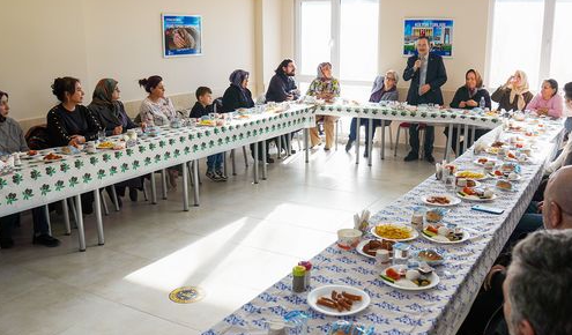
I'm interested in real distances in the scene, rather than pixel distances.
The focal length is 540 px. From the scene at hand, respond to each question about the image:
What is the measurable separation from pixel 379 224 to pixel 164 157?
261cm

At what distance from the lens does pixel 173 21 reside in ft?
23.6

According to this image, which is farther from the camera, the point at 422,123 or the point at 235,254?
the point at 422,123

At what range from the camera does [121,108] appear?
5717 mm

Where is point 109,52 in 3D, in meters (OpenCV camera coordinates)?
(-2.03, -1.32, 6.34)

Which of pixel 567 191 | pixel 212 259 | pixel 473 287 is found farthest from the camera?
pixel 212 259

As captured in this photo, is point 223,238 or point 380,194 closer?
point 223,238

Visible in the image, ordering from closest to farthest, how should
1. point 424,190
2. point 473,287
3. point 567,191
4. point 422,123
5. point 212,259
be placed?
point 567,191 < point 473,287 < point 424,190 < point 212,259 < point 422,123

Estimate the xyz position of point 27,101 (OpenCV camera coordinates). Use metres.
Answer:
(-2.52, -0.65, 5.42)

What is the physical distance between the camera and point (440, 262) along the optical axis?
233cm

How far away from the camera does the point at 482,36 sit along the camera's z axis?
759cm

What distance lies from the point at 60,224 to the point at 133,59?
8.00 feet

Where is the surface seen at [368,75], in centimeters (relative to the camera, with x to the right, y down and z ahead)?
(131, -147, 866)

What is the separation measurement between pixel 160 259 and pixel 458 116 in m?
3.94

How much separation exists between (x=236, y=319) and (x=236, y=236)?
277 cm

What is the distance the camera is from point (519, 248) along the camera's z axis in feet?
4.04

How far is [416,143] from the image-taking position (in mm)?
7540

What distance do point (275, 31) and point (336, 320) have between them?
25.0 feet

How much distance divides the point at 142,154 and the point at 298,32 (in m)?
5.10

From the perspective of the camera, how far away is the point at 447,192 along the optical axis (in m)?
3.38

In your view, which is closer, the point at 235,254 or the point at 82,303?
the point at 82,303

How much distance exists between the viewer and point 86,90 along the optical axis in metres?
5.92

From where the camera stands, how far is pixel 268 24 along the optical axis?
346 inches
